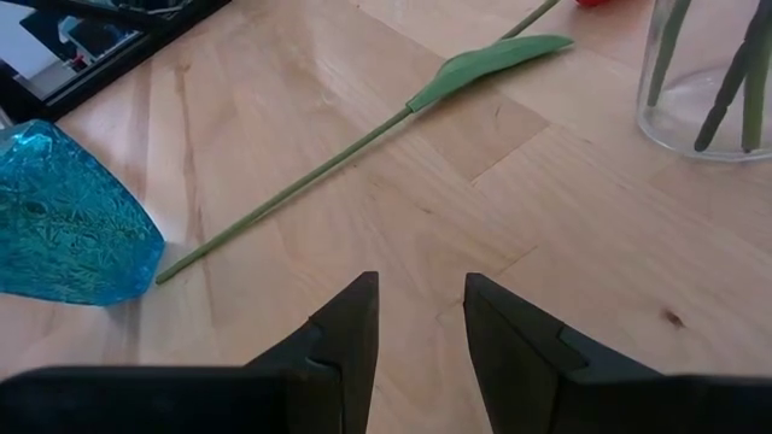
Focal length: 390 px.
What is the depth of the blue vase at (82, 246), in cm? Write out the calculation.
Actual span: about 8.5 cm
Endpoints: (82, 148), (82, 303)
Apparent span = 303 - 148 = 155 px
Distance from the camera = focal length * actual span / apparent span = 390 * 8.5 / 155 = 21.4 cm
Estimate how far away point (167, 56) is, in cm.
52.7
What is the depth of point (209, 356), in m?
0.182
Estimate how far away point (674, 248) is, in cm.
12.8
